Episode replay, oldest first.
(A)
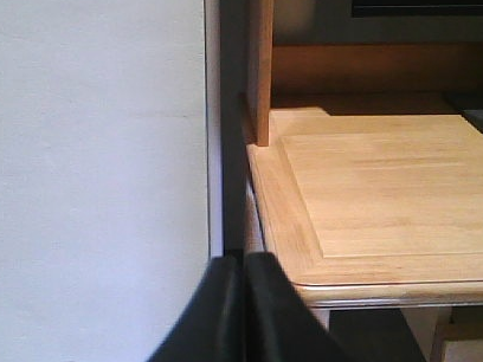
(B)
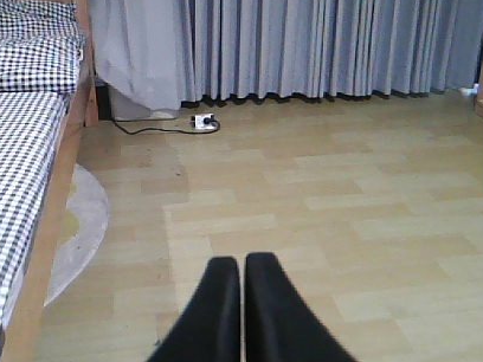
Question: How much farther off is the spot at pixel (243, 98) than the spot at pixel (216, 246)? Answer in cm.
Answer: 145.6 cm

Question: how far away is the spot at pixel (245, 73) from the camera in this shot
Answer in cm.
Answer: 309.4 cm

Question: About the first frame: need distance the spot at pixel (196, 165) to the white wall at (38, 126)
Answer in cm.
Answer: 20.4 cm

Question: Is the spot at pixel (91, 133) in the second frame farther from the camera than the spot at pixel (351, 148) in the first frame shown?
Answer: yep

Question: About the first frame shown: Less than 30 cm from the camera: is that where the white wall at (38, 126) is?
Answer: nope

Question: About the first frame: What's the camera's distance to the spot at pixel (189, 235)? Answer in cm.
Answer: 81.8 cm

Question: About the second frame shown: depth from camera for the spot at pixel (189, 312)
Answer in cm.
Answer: 10.2 cm

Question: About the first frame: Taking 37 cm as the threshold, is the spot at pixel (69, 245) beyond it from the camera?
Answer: yep

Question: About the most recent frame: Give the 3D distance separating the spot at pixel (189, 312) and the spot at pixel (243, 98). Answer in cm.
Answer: 320.0 cm

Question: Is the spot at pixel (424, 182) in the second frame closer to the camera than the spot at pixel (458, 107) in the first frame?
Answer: nope

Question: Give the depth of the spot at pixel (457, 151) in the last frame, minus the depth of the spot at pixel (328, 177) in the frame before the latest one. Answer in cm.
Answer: 195.5 cm

